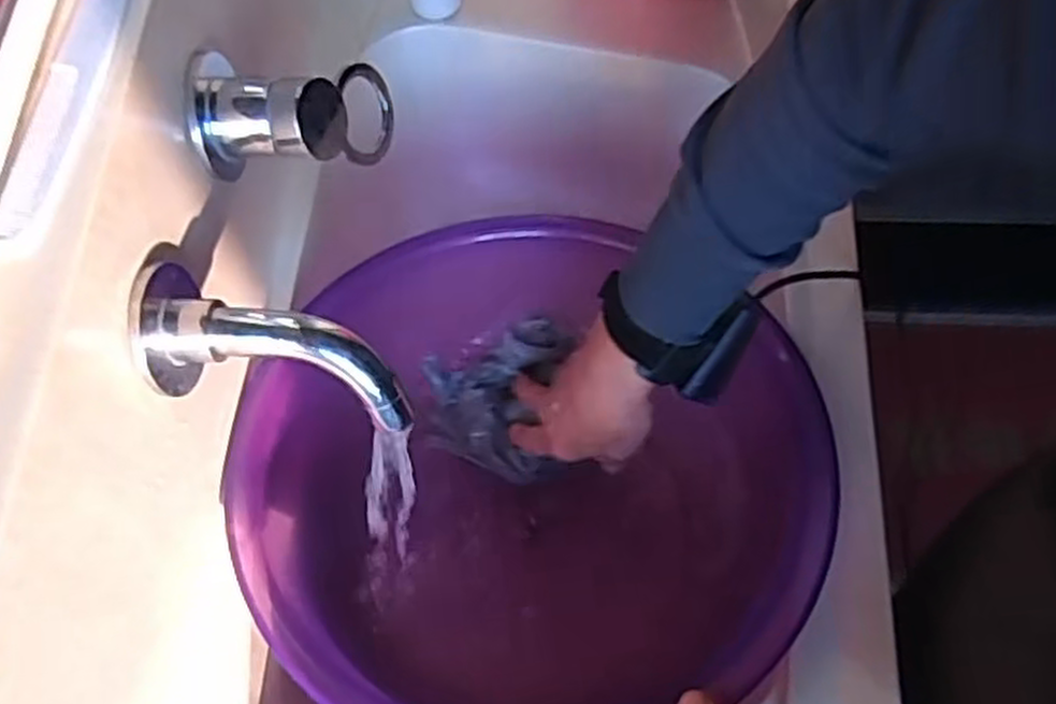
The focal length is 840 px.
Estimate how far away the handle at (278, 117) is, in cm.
50.3
